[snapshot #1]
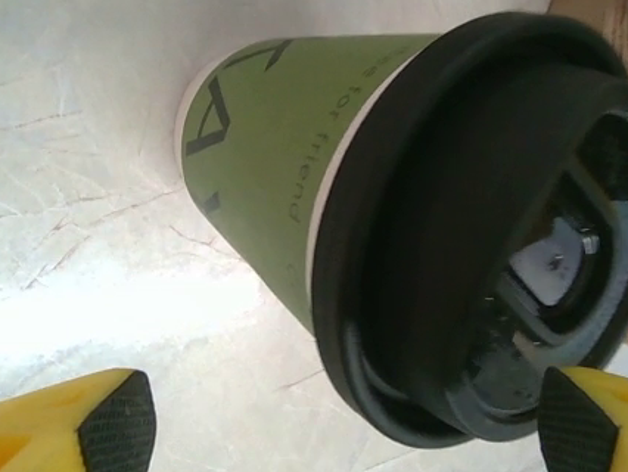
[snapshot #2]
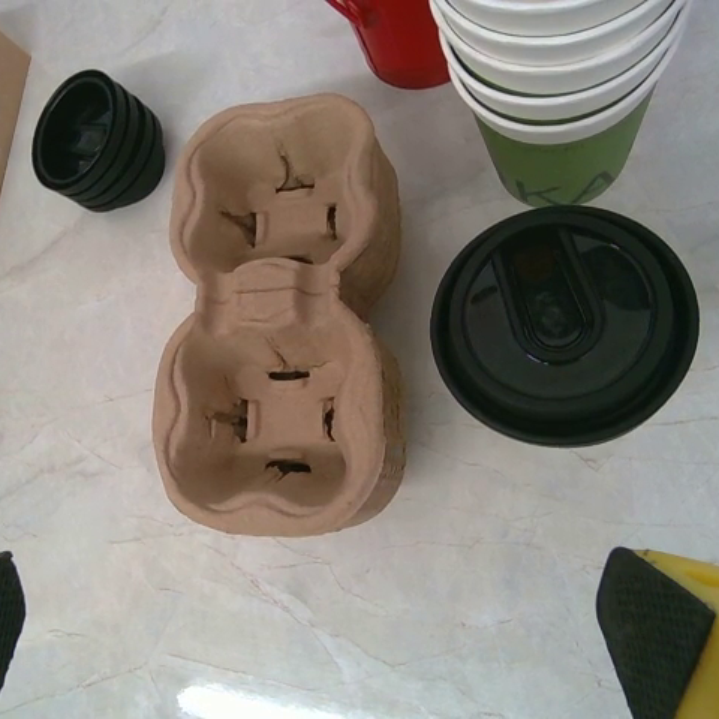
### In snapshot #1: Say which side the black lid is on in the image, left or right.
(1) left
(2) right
2

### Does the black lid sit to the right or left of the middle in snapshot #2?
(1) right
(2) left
1

